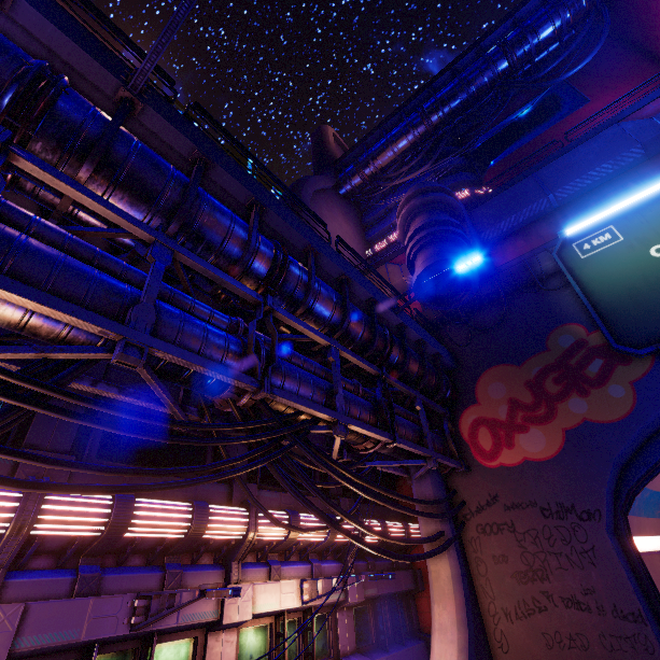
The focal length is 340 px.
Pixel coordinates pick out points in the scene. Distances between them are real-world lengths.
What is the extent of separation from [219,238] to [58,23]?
4039 mm

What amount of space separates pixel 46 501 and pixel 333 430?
5.69 m

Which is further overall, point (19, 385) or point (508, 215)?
point (508, 215)

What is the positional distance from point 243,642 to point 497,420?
37.1ft

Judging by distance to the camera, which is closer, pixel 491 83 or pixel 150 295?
pixel 150 295

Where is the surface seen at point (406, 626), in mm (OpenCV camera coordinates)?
(3152, 12233, 14277)

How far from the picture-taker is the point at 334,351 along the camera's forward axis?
9.50 m

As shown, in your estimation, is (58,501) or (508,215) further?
(508,215)

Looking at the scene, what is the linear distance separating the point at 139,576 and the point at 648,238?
18798 mm

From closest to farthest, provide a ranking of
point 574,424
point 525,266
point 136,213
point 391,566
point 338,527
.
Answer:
point 136,213 < point 338,527 < point 574,424 < point 391,566 < point 525,266

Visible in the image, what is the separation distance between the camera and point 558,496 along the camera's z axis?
11796 mm

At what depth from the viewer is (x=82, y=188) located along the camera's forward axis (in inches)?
215

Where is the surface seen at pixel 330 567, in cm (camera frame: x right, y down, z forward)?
(-1, 822, 1191)

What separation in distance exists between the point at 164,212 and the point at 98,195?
1.08m

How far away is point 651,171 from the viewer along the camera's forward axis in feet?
52.8

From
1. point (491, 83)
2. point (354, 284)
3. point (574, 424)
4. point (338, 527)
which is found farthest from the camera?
point (491, 83)

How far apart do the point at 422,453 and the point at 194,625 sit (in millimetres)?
7512

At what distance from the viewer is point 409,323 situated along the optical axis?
13.2 m

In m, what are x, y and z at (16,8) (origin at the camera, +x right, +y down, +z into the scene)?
(-4.80, -4.93, 5.21)

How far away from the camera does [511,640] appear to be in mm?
11060

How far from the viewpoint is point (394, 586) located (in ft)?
44.9

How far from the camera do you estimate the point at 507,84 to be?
3137 centimetres

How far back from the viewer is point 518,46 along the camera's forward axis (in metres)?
30.1
